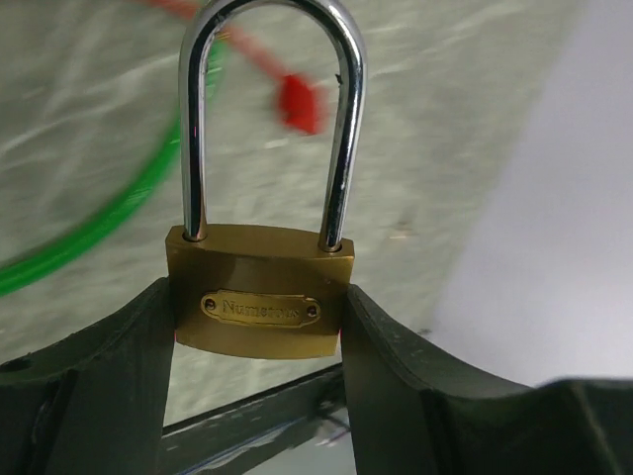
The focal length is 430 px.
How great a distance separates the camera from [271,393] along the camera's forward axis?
482mm

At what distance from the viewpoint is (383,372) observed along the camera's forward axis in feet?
0.28

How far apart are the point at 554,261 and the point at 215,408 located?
647 millimetres

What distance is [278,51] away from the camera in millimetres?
278

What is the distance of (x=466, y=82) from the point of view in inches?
20.51

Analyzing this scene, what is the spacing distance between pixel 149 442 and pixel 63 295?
16.6 cm

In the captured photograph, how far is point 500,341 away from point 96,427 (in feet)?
2.81

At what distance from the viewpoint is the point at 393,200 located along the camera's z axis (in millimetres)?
505

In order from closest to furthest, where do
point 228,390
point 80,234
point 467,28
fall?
1. point 80,234
2. point 228,390
3. point 467,28

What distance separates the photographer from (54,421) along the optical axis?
0.06m

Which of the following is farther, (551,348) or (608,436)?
(551,348)

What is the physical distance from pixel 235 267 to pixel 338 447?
70.7 centimetres

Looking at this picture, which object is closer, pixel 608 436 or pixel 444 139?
pixel 608 436

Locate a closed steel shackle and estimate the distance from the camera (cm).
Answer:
(269, 109), 29.3 cm

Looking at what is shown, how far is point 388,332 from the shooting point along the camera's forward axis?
99mm

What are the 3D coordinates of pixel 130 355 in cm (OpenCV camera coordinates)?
(-3.9, 2.5, 8.7)

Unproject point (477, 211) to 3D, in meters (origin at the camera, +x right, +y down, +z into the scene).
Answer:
(0.286, -0.047, 0.790)

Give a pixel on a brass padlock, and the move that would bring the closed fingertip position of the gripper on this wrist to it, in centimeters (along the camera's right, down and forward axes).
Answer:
(259, 302), offset (0.1, 0.1, -2.3)

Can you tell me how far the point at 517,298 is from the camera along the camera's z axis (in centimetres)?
80.8
